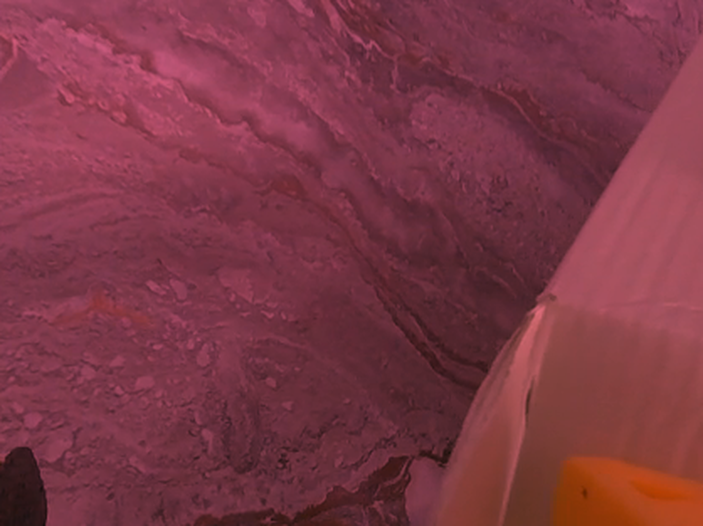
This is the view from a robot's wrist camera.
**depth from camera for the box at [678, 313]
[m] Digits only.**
0.089

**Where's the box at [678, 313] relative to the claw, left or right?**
right

